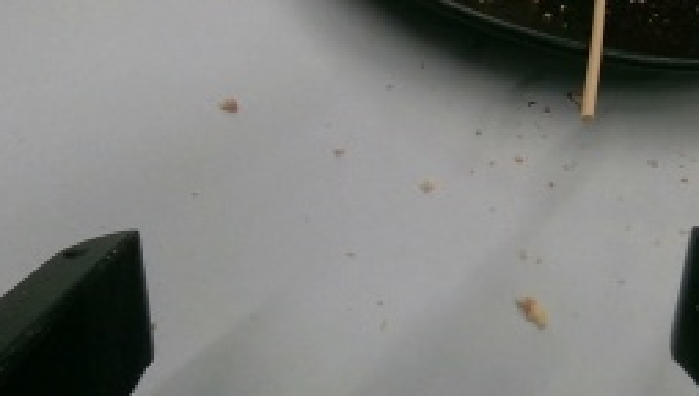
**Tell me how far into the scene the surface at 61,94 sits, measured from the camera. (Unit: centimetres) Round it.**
16cm or so.

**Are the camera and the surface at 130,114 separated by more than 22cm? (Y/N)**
N

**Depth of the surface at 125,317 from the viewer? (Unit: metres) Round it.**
I'd say 0.08m.

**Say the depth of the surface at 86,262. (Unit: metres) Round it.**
Roughly 0.08m from the viewpoint.

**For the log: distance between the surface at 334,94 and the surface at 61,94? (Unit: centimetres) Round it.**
~7cm

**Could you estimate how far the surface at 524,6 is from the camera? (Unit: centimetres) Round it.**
Estimated at 17cm.

